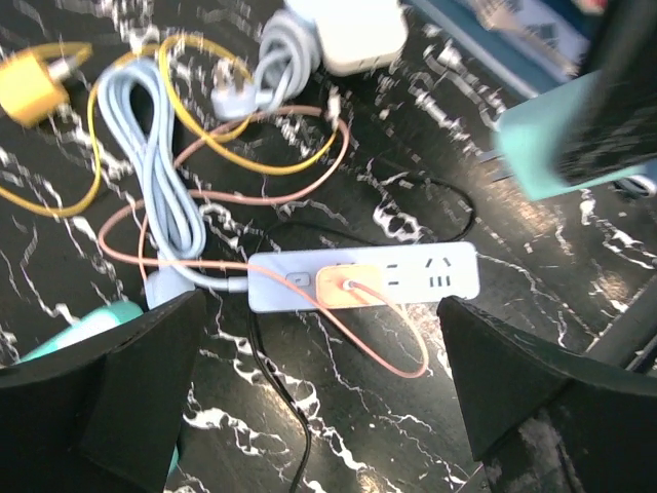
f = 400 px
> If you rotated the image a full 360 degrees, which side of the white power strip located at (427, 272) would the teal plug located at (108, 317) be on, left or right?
left
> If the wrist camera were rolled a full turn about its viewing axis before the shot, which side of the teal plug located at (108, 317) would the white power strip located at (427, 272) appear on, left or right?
right
